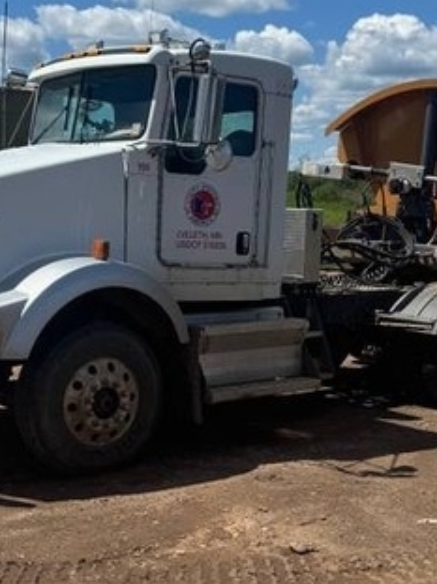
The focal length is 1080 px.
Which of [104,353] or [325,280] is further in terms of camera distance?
[325,280]

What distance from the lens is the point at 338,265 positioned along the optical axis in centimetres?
1061

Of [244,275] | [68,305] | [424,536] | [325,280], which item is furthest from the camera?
[325,280]

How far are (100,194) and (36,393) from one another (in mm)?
1460

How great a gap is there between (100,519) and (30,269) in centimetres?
179

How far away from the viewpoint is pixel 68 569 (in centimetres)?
515

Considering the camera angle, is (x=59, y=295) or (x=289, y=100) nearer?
(x=59, y=295)

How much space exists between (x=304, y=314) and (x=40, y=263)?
256 cm

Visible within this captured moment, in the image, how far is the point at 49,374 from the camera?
667 cm

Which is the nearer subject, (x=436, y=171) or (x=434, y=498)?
(x=434, y=498)

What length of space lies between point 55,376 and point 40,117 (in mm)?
2574

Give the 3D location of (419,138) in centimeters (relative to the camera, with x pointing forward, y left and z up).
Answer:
(1055, -190, 144)

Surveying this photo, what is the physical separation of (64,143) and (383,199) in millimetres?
4065

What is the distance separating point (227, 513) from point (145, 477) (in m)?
0.96

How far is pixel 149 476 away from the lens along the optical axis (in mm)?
6890

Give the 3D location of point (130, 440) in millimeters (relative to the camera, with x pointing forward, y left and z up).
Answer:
(7069, 581, -975)

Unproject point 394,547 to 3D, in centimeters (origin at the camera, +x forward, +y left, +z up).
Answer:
(555, -92, -133)

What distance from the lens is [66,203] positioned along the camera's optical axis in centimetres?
716

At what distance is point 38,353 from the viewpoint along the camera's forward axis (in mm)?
6756

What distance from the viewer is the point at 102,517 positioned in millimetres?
5995

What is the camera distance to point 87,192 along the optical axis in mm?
7238

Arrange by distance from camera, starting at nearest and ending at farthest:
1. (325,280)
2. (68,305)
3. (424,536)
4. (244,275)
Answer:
(424,536), (68,305), (244,275), (325,280)

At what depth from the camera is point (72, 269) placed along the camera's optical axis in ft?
22.3
